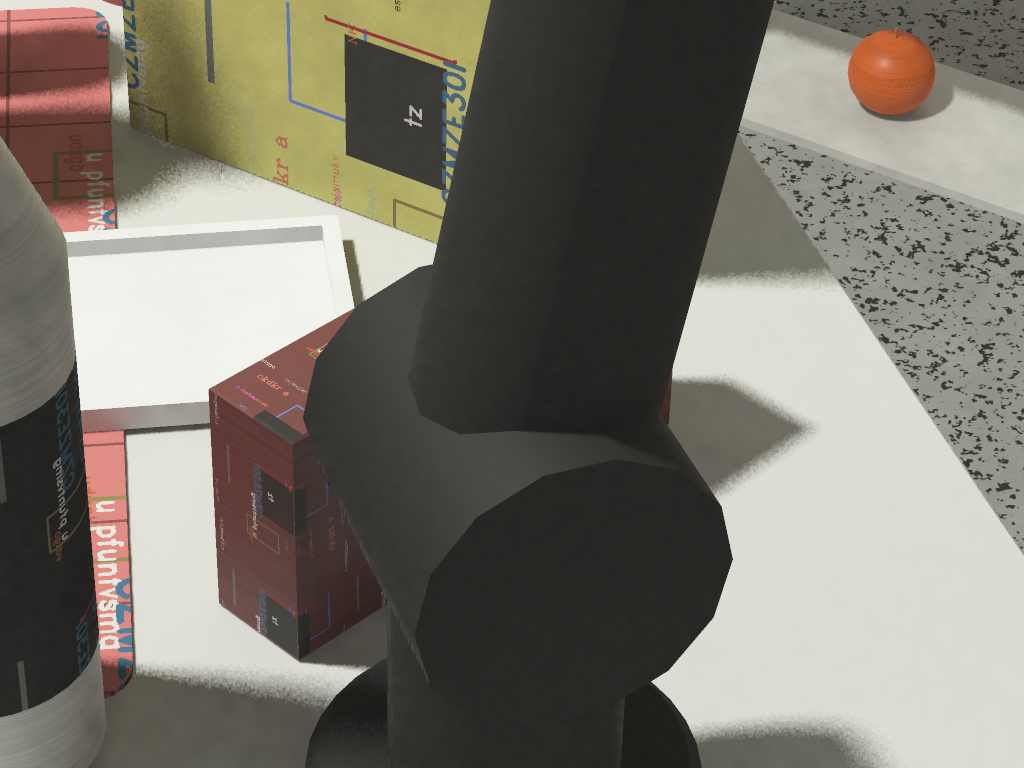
distance from camera to the surface at <88, 451>: 108.0 cm
distant one of the surface at <21, 430>, the surface at <310, 145>: the surface at <310, 145>
depth to the surface at <583, 716>: 86.5 cm
the surface at <300, 318> range from camera: 114.2 cm
